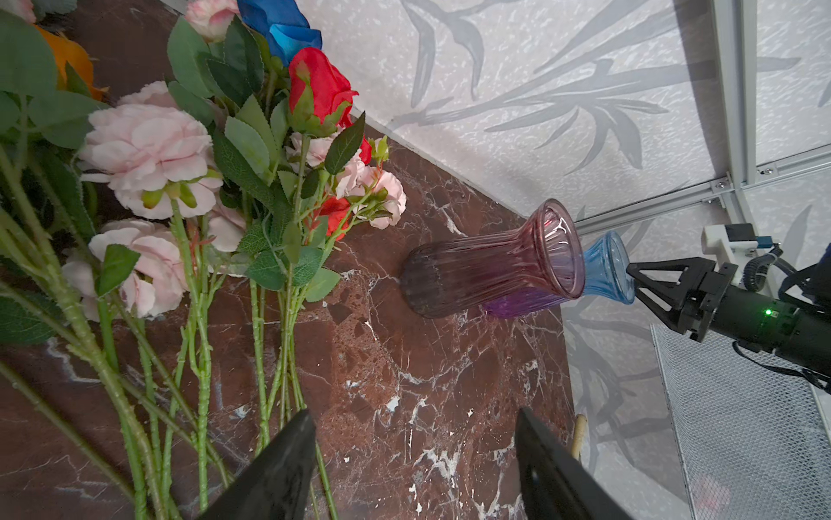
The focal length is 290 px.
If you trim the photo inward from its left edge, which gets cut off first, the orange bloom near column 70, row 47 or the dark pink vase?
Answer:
the orange bloom
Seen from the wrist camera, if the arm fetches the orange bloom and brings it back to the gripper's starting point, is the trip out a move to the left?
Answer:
yes
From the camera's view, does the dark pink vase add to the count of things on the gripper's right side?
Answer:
yes
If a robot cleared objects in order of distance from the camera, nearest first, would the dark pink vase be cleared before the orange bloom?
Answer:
no
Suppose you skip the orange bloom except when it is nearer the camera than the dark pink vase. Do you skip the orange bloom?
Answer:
no
